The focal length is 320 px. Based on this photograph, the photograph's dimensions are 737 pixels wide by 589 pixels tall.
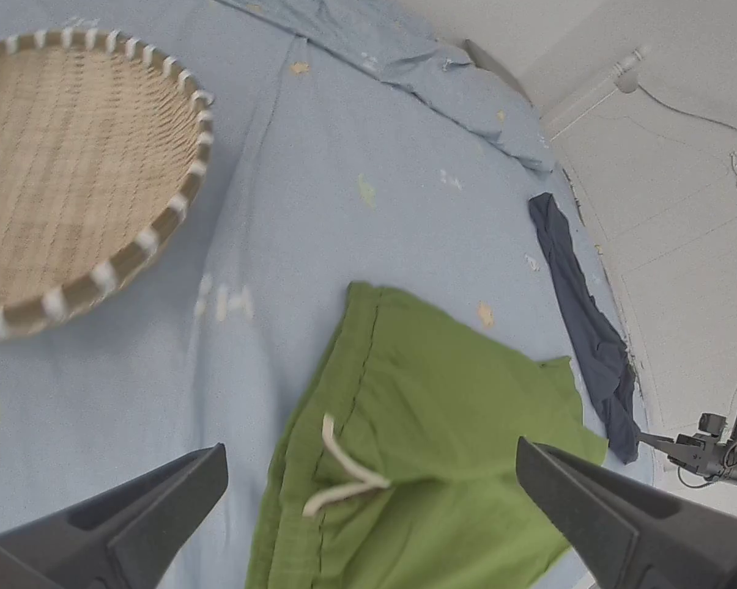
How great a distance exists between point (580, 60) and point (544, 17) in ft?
1.002

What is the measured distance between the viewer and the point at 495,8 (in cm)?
112.5

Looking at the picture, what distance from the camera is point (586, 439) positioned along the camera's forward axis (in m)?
0.396

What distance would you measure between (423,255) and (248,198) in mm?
217

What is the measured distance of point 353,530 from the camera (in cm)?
19.6

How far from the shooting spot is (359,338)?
26.5 cm

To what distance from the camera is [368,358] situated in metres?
0.261

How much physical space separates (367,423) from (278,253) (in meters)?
0.164

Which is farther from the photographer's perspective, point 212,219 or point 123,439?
point 212,219

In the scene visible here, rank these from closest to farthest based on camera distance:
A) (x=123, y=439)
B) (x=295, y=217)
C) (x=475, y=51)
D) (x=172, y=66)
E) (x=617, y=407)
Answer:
(x=123, y=439) → (x=172, y=66) → (x=295, y=217) → (x=617, y=407) → (x=475, y=51)

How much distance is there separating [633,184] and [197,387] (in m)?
1.275

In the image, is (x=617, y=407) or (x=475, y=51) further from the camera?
(x=475, y=51)

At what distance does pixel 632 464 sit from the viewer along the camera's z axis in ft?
1.758

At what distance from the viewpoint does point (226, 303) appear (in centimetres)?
23.6

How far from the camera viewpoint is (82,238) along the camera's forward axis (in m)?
0.190

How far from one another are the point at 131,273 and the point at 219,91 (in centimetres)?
29.0

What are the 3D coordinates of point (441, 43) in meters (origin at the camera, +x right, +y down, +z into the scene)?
(0.177, -0.615, 0.641)

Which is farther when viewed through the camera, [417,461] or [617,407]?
[617,407]

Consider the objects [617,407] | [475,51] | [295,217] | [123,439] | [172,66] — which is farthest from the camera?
[475,51]

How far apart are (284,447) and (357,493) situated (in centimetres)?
6.5

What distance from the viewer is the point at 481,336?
1.145 feet

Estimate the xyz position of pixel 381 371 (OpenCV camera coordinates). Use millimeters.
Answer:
(11, 65, 264)

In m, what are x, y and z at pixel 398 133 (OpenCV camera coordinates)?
(0.048, -0.262, 0.481)
